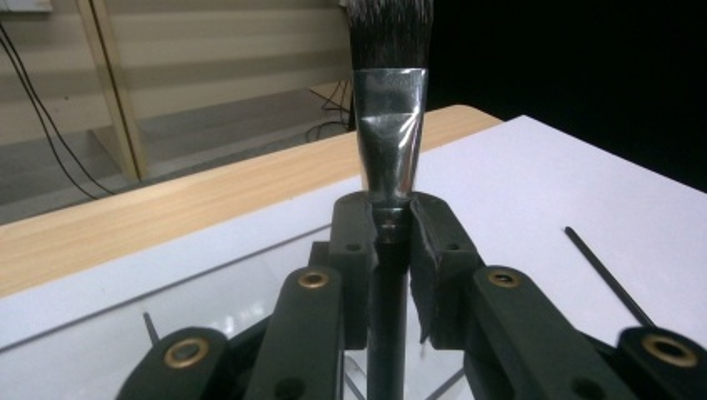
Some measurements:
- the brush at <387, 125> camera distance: 0.08 metres
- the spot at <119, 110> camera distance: 1.17 metres
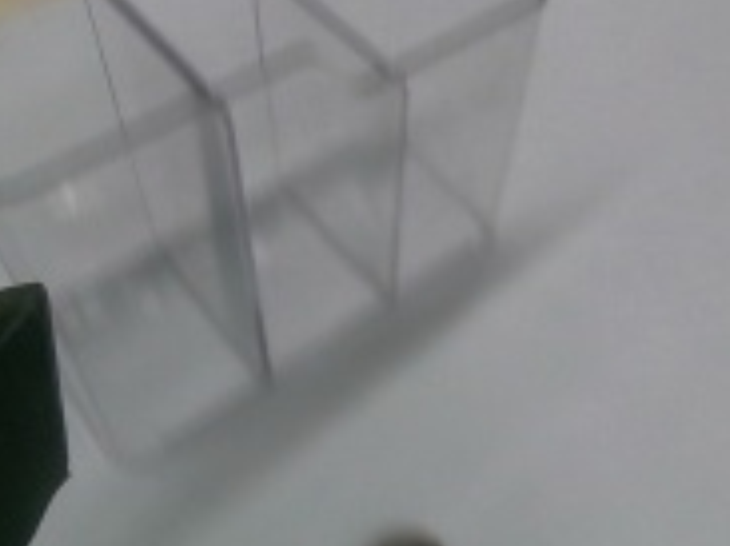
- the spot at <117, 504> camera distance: 0.21 metres
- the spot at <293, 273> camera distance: 0.20 metres
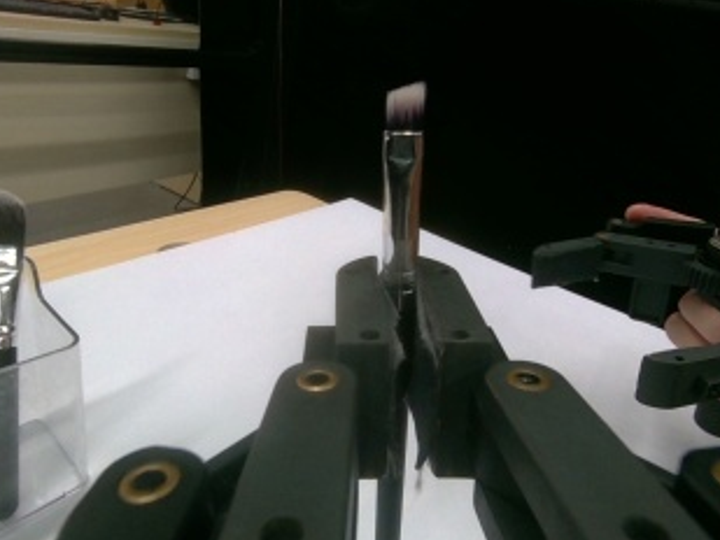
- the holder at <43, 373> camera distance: 0.20 metres
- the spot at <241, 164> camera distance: 1.46 metres
